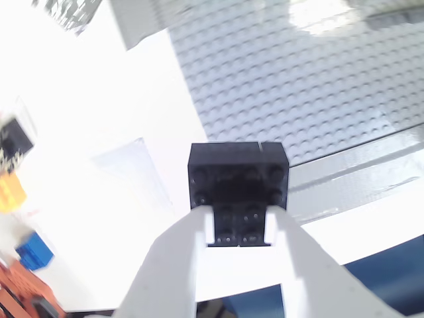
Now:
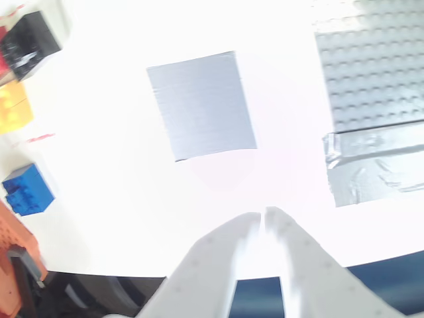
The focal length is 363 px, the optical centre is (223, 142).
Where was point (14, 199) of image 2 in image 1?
[27, 258]
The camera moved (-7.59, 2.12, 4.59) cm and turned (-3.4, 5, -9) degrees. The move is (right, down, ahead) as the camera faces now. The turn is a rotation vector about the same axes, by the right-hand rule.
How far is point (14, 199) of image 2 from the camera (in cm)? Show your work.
Match in image 1: (27, 258)
Lens distortion: too large to triangulate
Estimated depth: about 24.4 cm
